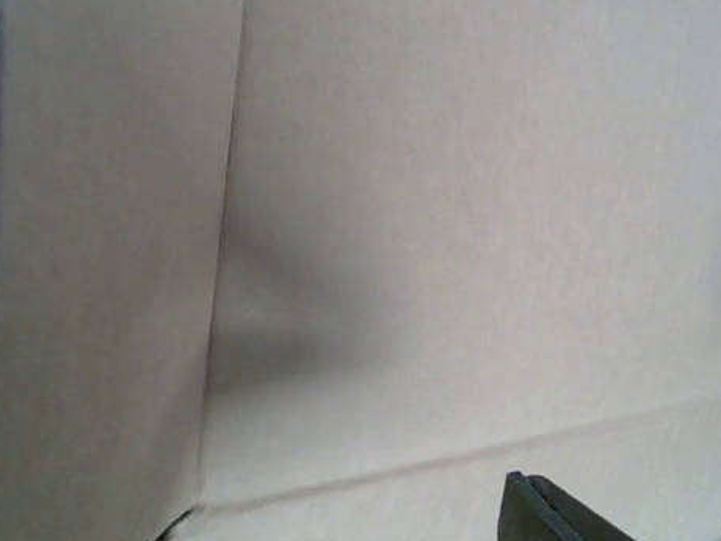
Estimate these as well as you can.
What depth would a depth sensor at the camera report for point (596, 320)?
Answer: Around 6.6 inches.
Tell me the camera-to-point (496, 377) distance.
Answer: Close to 5.7 inches.
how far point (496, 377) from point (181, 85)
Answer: Close to 3.8 inches.
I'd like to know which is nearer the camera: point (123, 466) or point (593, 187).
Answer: Looks like point (123, 466).
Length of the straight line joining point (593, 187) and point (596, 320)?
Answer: That's roughly 1.4 inches.
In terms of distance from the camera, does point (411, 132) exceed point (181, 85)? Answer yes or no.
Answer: yes
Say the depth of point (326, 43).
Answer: 4.1 inches.
